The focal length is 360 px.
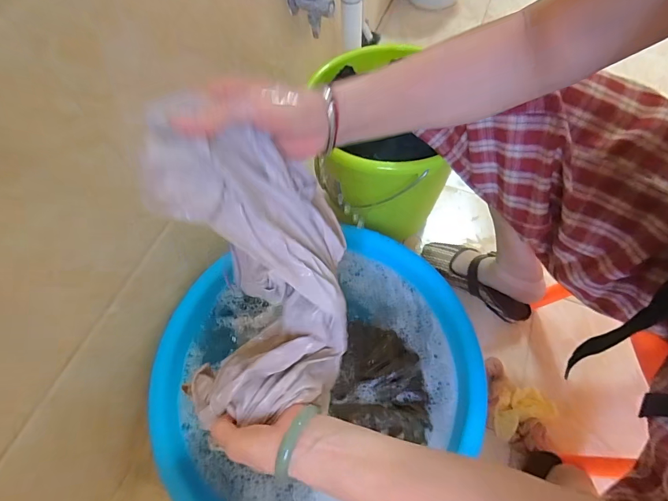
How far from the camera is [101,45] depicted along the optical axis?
0.373 metres

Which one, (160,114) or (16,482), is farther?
(16,482)

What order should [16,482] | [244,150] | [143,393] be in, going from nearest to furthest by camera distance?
[244,150] < [16,482] < [143,393]

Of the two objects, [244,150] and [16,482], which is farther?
[16,482]

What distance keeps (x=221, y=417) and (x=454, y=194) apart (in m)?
0.834

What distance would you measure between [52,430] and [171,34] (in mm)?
516

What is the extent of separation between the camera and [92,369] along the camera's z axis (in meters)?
0.500

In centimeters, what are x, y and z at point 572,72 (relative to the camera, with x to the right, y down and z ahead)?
(20.7, -15.5, 31.5)

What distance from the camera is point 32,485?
1.493 feet

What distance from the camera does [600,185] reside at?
0.408 meters

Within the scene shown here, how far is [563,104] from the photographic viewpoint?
397mm

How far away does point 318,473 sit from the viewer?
0.291 meters

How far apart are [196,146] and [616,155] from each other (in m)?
0.424

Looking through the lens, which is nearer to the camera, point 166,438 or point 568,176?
point 568,176

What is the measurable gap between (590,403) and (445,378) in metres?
0.346

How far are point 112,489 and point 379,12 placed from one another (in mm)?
1568

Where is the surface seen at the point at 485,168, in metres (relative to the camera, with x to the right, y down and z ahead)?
(0.202, -0.110, 0.484)

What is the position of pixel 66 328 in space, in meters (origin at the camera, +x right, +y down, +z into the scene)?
(-0.323, 0.094, 0.438)

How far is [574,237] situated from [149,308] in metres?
0.607

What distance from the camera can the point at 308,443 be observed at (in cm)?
30.9

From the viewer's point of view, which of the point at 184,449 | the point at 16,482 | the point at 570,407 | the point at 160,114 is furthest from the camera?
the point at 570,407

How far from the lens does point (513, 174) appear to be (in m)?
0.444

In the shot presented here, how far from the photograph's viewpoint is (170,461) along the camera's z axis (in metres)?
0.518
